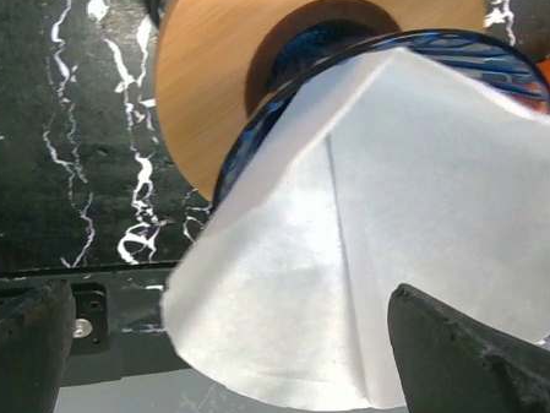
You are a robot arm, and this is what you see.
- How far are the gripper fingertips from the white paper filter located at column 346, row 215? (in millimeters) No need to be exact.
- ~40 mm
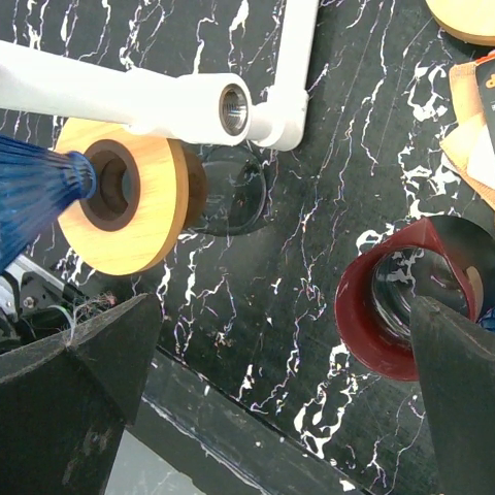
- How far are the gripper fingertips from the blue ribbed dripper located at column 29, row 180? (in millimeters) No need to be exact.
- ~157 mm
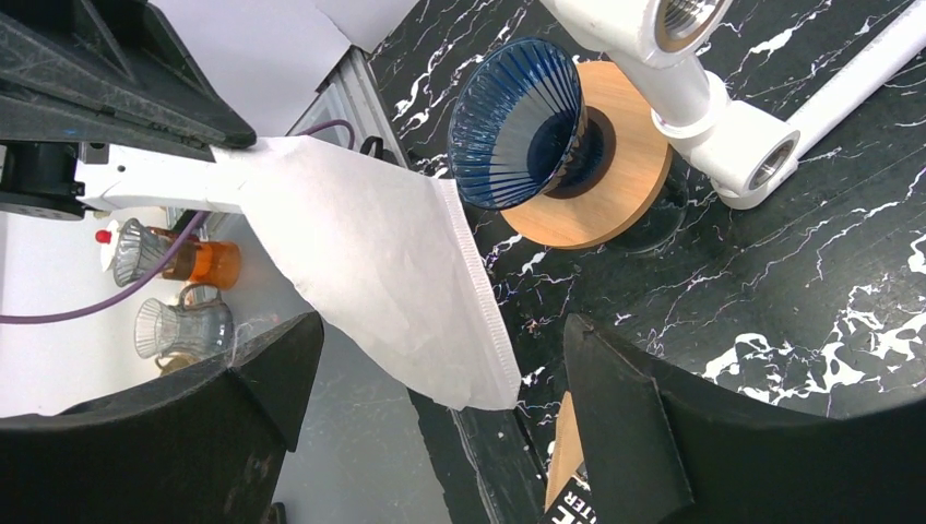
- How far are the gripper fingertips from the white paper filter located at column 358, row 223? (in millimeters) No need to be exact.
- ~42 mm
